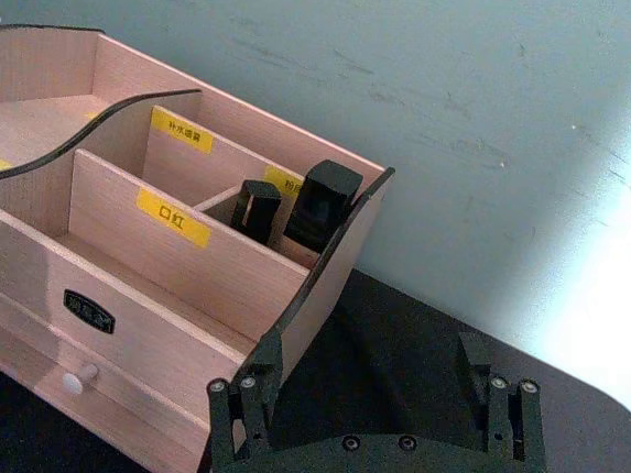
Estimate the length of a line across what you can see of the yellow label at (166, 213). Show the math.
Physical size ≈ 5.0 cm
Edges: (137, 195), (208, 240)
Size in pixels = √((208 − 137)² + (240 − 195)²) = 84 px
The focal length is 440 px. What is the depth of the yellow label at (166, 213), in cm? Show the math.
Distance = focal length × physical size ÷ size in pixels = 440 × 5.0 ÷ 84 = 26.2 cm
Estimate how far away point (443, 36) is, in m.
0.356
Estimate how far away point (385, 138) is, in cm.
39.9
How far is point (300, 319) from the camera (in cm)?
22.6
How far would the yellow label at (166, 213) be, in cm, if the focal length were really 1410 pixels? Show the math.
Distance = focal length × physical size ÷ size in pixels = 1410 × 5.0 ÷ 84 = 83.9 cm
